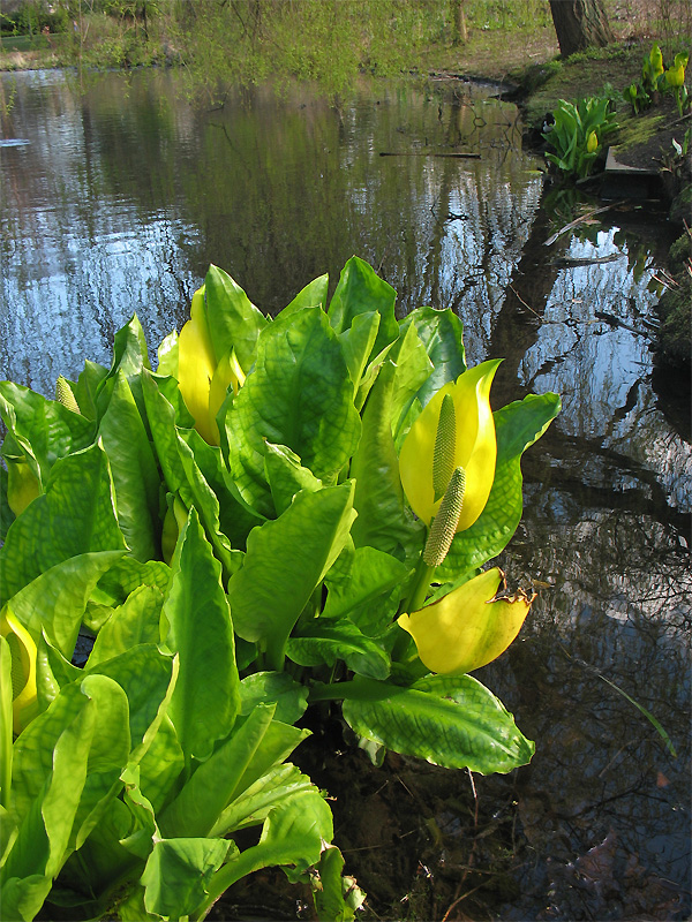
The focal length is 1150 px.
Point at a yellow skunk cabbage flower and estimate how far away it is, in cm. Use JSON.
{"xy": [452, 447], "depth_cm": 135.4}
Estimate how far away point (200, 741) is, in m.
1.288
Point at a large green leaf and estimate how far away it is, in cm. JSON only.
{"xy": [200, 645], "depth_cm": 128.1}
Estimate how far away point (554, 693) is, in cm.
182.9
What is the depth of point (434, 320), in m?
1.845
